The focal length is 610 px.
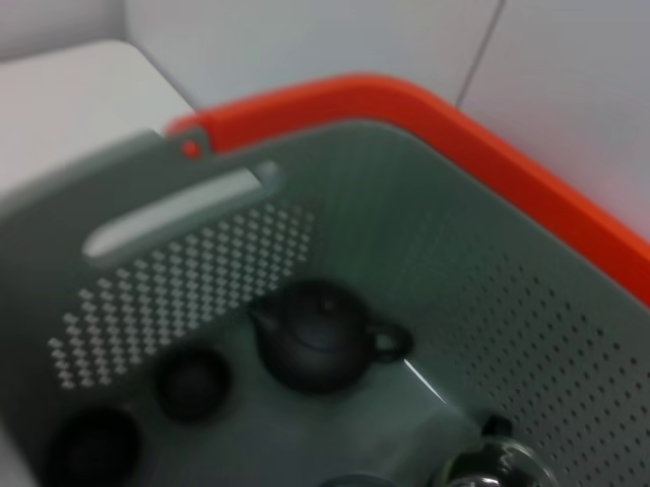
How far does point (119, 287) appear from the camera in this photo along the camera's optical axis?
32.5 centimetres

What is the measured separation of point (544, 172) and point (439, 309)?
126 mm

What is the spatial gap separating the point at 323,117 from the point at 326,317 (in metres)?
0.13

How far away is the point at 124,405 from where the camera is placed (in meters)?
0.40

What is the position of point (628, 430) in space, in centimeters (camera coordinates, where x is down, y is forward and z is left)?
(10.0, 33.6, -16.1)

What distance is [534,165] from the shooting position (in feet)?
1.05

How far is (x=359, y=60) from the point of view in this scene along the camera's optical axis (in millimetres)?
408

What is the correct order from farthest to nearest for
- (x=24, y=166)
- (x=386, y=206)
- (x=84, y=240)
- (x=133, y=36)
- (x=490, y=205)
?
1. (x=133, y=36)
2. (x=24, y=166)
3. (x=386, y=206)
4. (x=490, y=205)
5. (x=84, y=240)

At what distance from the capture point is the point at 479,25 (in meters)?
0.33

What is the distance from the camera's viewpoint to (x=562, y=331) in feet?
1.11

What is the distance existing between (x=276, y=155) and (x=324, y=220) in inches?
3.29

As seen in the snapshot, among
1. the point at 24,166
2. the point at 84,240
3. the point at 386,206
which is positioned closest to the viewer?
the point at 84,240

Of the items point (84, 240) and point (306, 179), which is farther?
point (306, 179)

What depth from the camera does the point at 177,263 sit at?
343mm

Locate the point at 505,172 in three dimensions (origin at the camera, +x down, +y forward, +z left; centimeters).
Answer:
(-3.9, 32.5, -9.2)

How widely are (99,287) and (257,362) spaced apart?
0.14 metres

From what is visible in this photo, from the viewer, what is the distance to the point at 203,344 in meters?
0.42

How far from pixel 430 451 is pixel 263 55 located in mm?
318

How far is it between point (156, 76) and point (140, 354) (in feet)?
1.13

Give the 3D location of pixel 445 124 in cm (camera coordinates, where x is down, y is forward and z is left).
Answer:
(-6.8, 33.9, -6.3)

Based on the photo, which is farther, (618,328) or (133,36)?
(133,36)

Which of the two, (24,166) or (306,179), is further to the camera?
(24,166)

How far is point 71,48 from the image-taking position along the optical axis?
62.4cm
